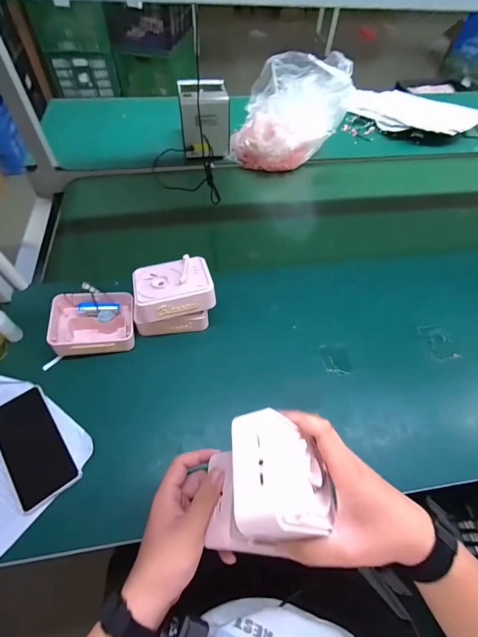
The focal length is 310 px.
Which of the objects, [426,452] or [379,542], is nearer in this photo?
[379,542]

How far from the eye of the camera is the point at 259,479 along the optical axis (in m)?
0.256

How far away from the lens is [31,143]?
77.4 cm

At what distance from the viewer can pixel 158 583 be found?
0.977 feet

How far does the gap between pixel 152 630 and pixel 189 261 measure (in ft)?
1.519

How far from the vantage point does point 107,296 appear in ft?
1.807

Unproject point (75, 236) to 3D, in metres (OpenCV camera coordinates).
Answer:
(-0.412, -0.205, 0.790)

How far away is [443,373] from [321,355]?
0.689 ft

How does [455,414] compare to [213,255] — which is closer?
[455,414]

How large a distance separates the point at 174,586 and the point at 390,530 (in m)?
0.214

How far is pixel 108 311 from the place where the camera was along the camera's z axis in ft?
1.769

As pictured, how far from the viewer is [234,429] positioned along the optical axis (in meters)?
0.293

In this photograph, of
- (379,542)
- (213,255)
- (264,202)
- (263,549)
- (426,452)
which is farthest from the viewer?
(264,202)

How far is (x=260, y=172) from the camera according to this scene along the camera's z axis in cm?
89.6

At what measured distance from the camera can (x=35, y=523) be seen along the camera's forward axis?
401 millimetres

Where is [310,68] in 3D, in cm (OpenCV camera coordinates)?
(16.8, -58.9, 74.8)

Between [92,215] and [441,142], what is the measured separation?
1035mm

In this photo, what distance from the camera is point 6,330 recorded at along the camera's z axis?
19.95 inches

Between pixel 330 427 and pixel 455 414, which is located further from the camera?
pixel 455 414

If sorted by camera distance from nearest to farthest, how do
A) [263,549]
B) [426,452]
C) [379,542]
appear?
[379,542] → [263,549] → [426,452]

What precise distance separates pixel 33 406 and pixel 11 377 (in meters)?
0.077

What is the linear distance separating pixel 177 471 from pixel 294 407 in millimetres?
241

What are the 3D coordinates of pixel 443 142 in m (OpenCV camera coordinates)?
(0.616, -0.530, 0.954)
